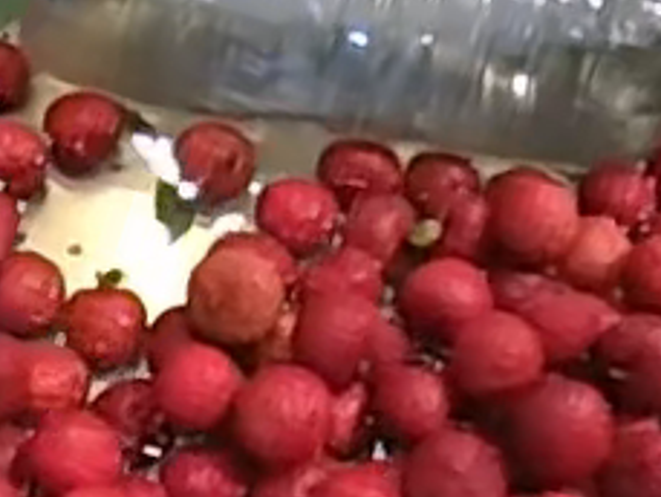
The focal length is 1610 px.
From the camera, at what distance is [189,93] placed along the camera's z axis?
645 mm

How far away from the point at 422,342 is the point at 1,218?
6.56 inches

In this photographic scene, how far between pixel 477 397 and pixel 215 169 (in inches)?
5.59

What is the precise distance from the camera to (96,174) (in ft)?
2.15

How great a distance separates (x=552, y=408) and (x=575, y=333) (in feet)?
0.12

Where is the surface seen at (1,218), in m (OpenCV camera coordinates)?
(-0.124, -0.012, 0.597)

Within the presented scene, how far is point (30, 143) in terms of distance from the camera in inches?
25.01

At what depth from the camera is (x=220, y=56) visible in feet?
2.08

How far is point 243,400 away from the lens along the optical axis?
0.57 meters

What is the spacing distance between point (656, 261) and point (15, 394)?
24.5 cm

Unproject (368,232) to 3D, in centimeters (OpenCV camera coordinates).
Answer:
(1.4, -0.6, 62.5)

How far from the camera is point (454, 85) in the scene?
639 millimetres

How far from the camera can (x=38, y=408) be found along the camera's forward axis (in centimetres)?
58.5

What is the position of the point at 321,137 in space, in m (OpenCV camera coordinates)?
(-0.004, -0.046, 0.670)

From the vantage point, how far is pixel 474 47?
63.6cm

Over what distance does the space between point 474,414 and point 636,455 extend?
0.194ft

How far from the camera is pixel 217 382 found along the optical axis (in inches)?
22.57
